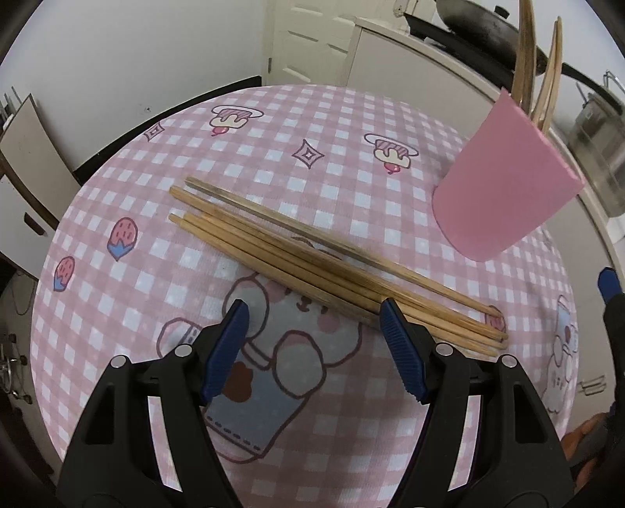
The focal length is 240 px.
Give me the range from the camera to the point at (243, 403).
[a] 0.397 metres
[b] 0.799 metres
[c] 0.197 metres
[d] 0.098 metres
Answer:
[d]
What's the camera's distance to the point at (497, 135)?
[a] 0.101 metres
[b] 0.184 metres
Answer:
[a]
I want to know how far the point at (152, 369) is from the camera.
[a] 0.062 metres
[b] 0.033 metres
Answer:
[a]
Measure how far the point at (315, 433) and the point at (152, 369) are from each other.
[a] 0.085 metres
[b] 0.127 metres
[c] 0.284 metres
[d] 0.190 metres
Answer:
[a]
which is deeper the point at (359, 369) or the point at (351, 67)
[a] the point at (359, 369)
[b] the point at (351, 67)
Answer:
[b]
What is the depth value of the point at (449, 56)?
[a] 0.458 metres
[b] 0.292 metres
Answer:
[b]
